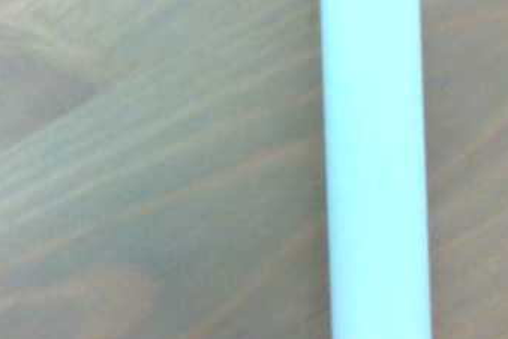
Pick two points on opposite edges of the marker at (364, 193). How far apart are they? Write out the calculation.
True span ≈ 1.4 cm
Endpoints: (326, 195), (425, 192)
Span in pixels = √((425 - 326)² + (195 - 192)²) = 99 px
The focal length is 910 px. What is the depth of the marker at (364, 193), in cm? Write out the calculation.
Distance = focal length × true span / span in pixels = 910 × 1.4 / 99 = 12.9 cm
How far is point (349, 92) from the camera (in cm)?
13.6
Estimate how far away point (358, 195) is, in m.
0.133
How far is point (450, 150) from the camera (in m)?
0.148
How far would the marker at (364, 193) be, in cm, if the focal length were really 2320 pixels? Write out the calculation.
Distance = focal length × true span / span in pixels = 2320 × 1.4 / 99 = 32.8 cm
